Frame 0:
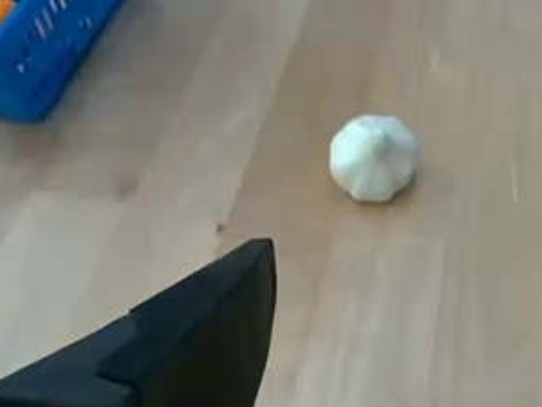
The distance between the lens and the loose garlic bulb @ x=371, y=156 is 0.24 meters.
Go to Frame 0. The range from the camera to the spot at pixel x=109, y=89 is 0.31 meters.
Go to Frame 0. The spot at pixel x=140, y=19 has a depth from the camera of 0.34 meters.
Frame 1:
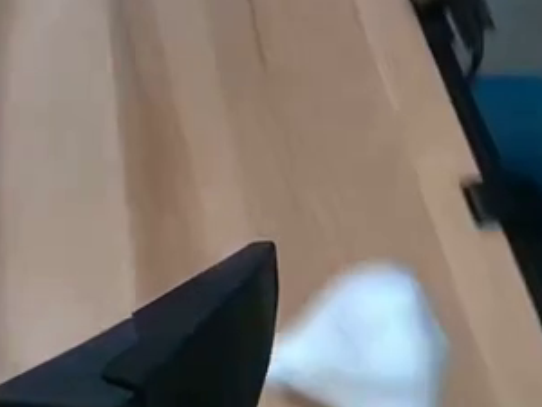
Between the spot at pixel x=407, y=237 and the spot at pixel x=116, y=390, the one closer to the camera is the spot at pixel x=116, y=390.
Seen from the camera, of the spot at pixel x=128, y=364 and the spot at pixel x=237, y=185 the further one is the spot at pixel x=237, y=185.
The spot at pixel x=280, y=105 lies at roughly 0.29 meters from the camera.
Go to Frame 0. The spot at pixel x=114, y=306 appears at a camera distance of 0.25 meters.
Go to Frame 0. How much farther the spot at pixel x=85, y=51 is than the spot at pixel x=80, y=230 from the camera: 0.06 meters.
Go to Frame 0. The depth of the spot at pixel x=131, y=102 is 0.31 meters.
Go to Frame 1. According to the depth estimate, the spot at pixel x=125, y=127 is 0.25 meters from the camera.
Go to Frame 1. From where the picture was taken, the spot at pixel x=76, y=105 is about 0.25 meters away.
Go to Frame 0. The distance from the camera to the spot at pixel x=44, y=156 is 0.30 meters.
